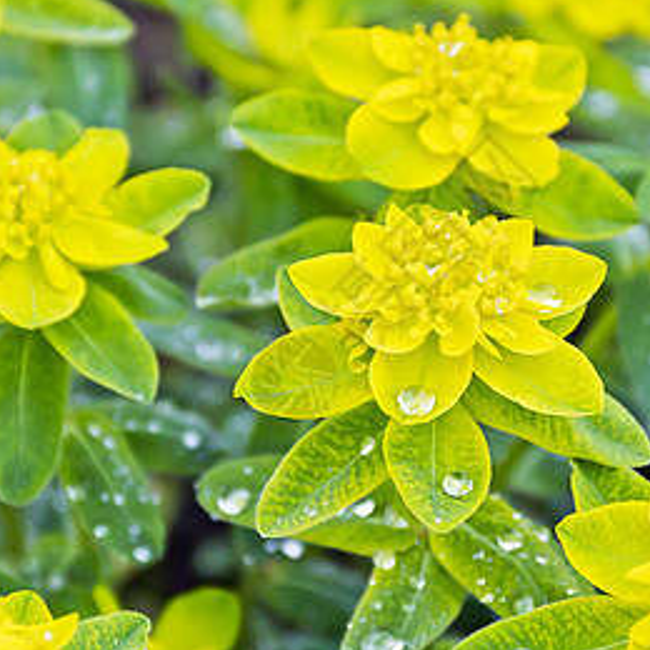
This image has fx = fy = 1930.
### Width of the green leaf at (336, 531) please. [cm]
Looks like 1.3 cm.

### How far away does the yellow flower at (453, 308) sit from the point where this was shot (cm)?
Estimated at 28.0 cm.

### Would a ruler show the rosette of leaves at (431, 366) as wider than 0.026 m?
yes

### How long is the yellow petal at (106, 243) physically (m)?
0.018 m or so.

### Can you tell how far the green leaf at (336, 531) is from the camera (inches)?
That's 12.1 in.

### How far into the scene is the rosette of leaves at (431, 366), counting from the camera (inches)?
Depth: 11.3 in.

